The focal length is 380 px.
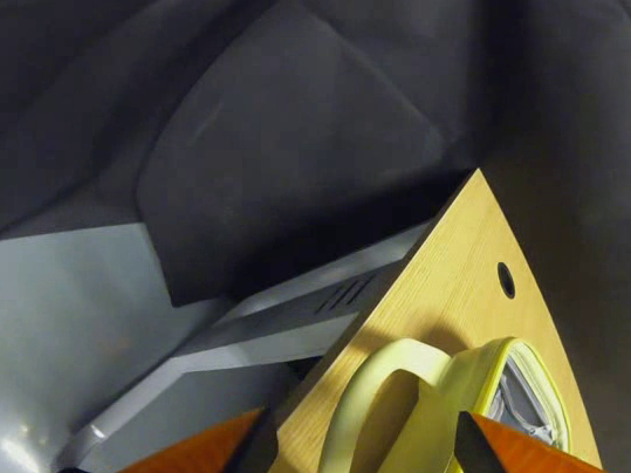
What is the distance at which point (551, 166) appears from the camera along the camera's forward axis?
483 mm

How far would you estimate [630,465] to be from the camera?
59.7cm

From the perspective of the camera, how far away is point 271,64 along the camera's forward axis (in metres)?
0.51

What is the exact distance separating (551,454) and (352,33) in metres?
0.57

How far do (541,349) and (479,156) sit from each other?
38.6cm

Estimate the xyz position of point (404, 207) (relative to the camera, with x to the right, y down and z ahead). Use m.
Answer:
(0.165, -0.062, 0.685)

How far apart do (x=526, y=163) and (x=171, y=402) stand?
930 mm

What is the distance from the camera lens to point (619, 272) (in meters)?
0.48

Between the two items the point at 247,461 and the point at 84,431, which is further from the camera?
the point at 84,431

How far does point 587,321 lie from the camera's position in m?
0.56

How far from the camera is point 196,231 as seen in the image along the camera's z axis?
0.71 metres

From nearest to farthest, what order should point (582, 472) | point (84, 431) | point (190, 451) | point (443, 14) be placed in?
point (582, 472) → point (190, 451) → point (443, 14) → point (84, 431)

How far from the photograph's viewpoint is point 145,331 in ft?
2.70

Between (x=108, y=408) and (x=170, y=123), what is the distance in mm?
674

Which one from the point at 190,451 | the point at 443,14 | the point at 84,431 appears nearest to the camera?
the point at 190,451

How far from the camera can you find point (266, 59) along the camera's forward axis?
0.50 metres

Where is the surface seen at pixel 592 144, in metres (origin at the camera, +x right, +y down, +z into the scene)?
(0.392, -0.162, 0.418)

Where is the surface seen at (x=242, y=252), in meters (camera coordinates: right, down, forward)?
(-0.150, 0.035, 0.760)

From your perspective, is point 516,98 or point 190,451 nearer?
point 190,451

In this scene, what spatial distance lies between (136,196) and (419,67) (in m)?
0.56

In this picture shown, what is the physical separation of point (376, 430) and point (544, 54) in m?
0.55

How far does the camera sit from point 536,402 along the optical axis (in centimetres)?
28.3

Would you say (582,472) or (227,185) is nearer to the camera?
(582,472)
